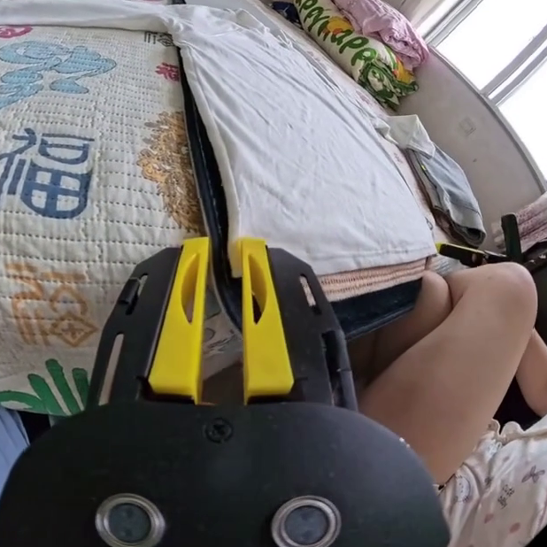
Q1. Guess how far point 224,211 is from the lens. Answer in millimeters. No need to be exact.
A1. 208 mm

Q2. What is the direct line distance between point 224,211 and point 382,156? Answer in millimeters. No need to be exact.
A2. 492 mm

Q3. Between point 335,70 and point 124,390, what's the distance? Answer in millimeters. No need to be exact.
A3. 1396 mm

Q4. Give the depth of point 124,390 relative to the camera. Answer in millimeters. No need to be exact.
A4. 57 mm

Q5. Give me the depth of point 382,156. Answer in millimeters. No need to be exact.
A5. 525 mm

